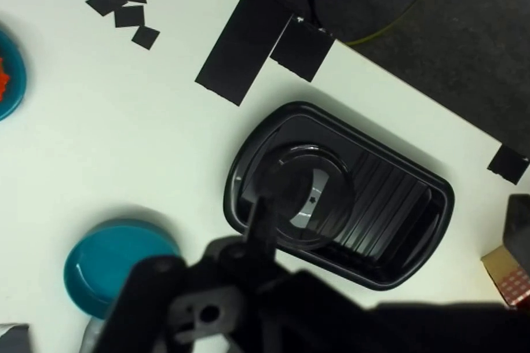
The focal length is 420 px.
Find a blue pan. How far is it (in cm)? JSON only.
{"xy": [114, 263], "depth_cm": 45.9}
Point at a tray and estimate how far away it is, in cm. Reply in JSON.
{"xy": [391, 199], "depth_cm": 47.8}
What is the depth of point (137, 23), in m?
0.399
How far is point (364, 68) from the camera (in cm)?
44.3
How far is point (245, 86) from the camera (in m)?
0.432
